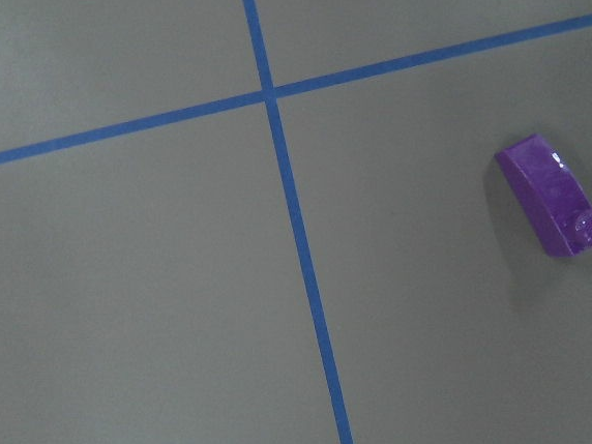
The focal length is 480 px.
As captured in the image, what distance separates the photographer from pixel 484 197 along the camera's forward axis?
15.67 inches

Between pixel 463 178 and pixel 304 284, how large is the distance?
15.7 cm

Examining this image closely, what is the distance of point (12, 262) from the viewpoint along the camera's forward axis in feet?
1.330

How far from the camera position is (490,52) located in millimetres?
403

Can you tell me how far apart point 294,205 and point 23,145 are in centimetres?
23.7

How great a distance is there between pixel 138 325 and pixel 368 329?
19.1 cm

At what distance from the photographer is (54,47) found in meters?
0.414

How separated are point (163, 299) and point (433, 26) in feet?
1.054

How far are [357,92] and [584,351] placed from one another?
280mm

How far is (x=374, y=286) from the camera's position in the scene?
0.396 meters

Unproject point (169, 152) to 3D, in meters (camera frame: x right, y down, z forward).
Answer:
(-0.107, -0.058, 0.406)

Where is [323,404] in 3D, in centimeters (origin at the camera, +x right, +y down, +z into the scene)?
(2.2, 14.9, 39.2)

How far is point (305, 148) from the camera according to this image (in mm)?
403

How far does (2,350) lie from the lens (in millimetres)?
402

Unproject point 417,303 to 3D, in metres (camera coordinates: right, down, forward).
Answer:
(0.099, 0.067, 0.394)

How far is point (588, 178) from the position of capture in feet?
1.304

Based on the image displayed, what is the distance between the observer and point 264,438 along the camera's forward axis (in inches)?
15.43

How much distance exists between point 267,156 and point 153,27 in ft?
0.487
